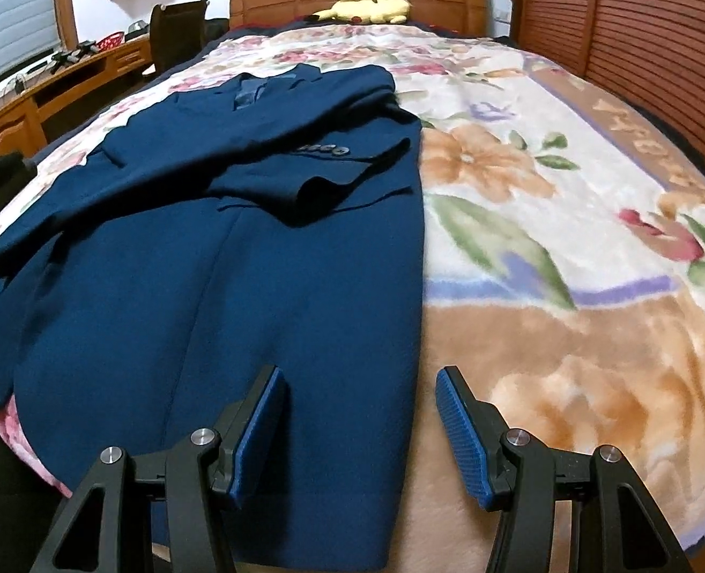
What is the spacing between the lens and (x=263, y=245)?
0.167 meters

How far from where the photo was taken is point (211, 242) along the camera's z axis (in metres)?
0.166

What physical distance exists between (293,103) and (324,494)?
384mm

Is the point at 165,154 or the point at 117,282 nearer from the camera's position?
the point at 117,282

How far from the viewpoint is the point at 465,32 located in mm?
1283

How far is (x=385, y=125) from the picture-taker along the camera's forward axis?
0.950ft

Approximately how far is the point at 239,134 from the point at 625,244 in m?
0.318

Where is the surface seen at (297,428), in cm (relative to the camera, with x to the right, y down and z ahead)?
(-1.8, 4.7, 10.3)

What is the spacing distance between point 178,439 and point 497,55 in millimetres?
867

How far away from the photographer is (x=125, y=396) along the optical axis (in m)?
0.104

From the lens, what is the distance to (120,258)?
0.156 metres

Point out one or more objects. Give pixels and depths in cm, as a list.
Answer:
- floral blanket bed (604,246): 17.6 cm

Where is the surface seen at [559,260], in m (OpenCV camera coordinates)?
(0.124, -0.016, 0.171)

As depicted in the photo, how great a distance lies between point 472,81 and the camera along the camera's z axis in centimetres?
48.5

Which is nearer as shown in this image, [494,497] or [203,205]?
[494,497]

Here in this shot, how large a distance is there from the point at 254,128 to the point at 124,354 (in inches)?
9.12

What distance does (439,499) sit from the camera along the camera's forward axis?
0.088 metres

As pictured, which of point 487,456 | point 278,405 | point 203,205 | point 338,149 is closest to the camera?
point 487,456
